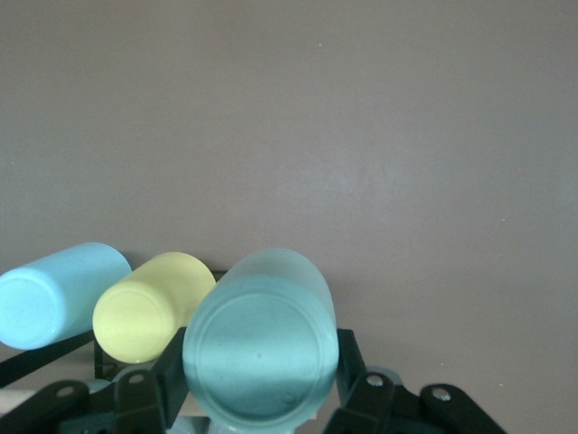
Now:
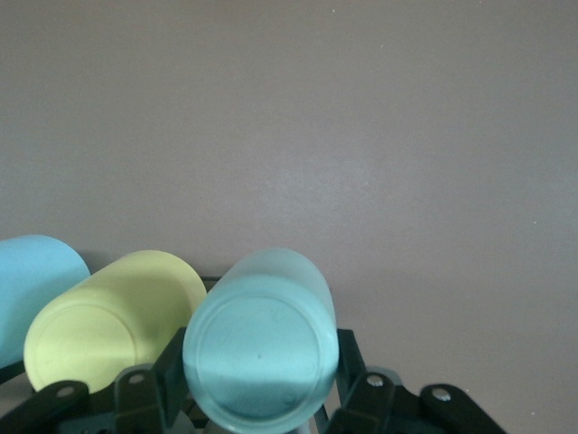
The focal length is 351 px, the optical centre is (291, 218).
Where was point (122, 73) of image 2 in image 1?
[150, 109]
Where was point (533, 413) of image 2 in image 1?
[501, 384]
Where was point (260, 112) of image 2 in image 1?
[260, 135]
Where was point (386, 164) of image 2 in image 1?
[367, 173]
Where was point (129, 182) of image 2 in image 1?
[159, 196]
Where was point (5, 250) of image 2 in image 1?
[75, 255]
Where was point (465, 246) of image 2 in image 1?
[439, 241]
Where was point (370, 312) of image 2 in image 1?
[356, 298]
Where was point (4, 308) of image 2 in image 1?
[78, 294]
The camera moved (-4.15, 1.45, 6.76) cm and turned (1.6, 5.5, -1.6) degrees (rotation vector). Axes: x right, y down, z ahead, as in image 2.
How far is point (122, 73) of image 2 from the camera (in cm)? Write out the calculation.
Same point in image 1: (150, 109)
Lens distortion: small
Without the rotation = (150, 109) rotated by (-1.6, -5.5, 1.6) degrees = (114, 111)
Disparity in y = 111 - 73 = 38 px
Pixels from centre = 111 - 218 = -107 px
Depth = (focal length * move down - pixels from centre * move ahead) / disparity = (351 * 1.45 - (-107) * 6.76) / 38 = (508.95 - (-723.32)) / 38 = 1232.27 / 38 = 32.4 cm
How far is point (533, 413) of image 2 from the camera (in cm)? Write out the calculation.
Same point in image 1: (501, 384)
Lens distortion: small
Without the rotation = (501, 384) rotated by (-1.6, -5.5, 1.6) degrees = (455, 393)
Disparity in x = 455 - 533 = -78 px
Pixels from centre = 455 - 291 = 164 px
Depth = (focal length * move right - pixels from centre * move ahead) / disparity = (351 * (-4.15) - 164 * 6.76) / (-78) = (-1456.65 - 1108.64) / (-78) = -2565.29 / (-78) = 32.9 cm
